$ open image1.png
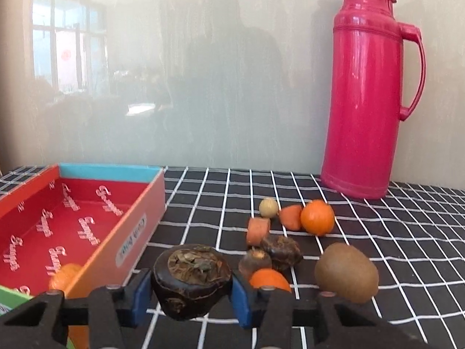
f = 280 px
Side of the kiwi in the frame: right.
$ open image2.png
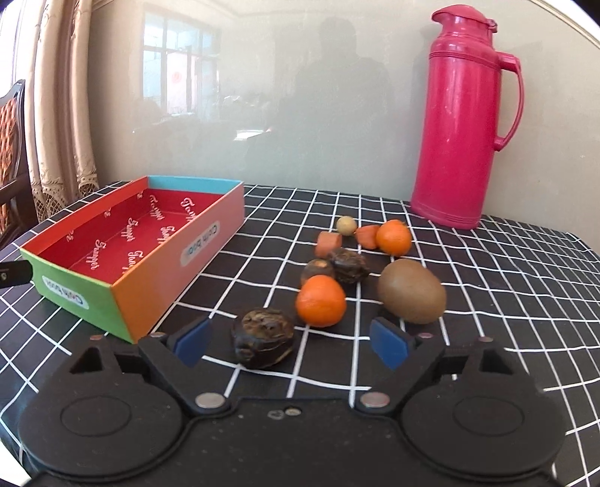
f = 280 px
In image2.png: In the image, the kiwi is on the right.
